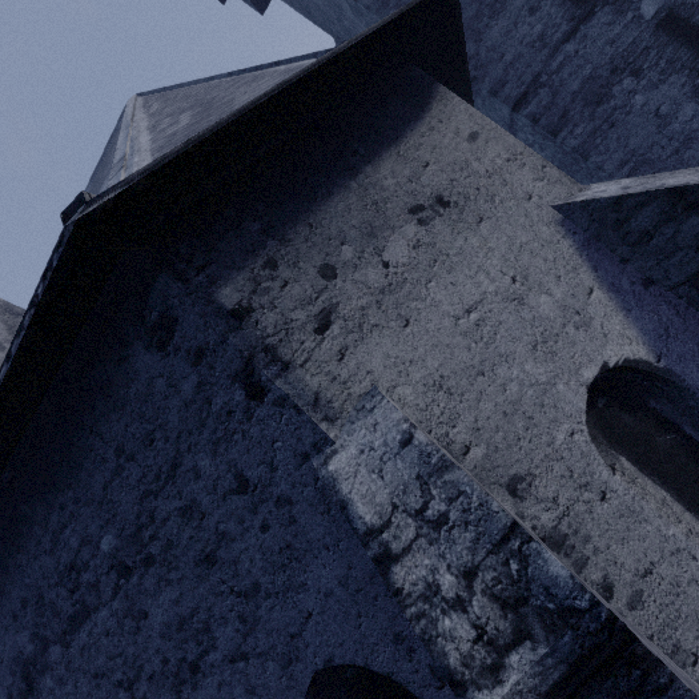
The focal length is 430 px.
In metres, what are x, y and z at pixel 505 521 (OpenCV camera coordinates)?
(0.70, 0.78, 2.01)

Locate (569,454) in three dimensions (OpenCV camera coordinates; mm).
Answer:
(1541, 737, 3109)

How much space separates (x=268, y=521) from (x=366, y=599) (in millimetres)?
867

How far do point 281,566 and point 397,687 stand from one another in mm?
1253

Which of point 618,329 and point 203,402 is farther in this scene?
point 618,329

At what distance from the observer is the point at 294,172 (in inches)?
143

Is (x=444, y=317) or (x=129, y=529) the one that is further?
(x=129, y=529)

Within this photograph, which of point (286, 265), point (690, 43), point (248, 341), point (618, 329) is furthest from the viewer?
point (690, 43)

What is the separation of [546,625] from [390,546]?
78 centimetres

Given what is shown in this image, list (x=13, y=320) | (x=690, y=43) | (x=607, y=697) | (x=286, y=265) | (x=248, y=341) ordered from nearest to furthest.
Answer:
1. (x=607, y=697)
2. (x=248, y=341)
3. (x=286, y=265)
4. (x=690, y=43)
5. (x=13, y=320)

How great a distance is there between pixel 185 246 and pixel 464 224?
7.61 feet

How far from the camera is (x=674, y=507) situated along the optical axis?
3.18 metres

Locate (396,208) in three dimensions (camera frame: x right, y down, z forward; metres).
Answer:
(0.39, -1.22, 3.64)

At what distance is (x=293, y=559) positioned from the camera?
3161 mm

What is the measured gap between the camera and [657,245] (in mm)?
3605

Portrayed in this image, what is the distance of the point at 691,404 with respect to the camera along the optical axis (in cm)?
350

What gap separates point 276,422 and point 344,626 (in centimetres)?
153

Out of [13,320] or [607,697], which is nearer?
[607,697]

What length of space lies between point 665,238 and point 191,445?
4161 millimetres

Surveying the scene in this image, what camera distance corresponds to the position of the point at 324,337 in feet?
10.3

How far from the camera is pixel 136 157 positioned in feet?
13.9

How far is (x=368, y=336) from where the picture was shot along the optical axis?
3200 mm

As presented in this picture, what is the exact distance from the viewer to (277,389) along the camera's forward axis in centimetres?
298
